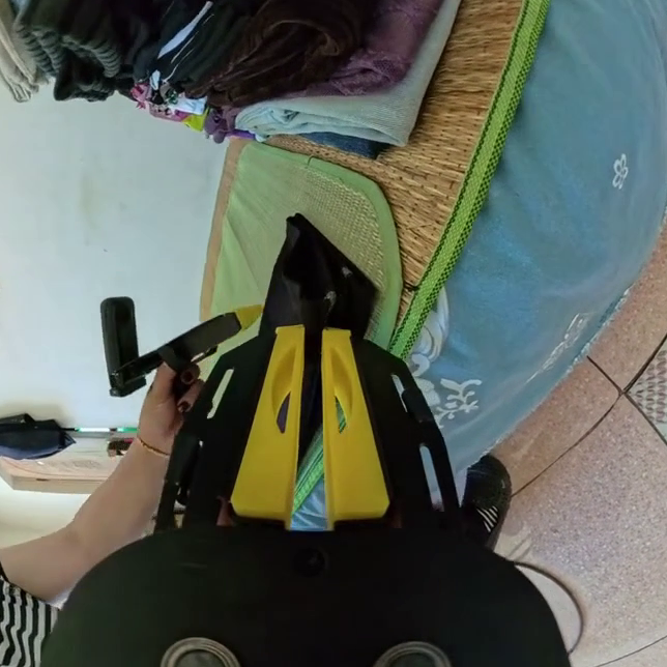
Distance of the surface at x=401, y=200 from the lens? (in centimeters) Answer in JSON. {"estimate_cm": 24.2}
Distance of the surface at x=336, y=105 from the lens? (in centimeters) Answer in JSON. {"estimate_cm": 22.3}
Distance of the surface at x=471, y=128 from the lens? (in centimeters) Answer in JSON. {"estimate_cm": 16.8}
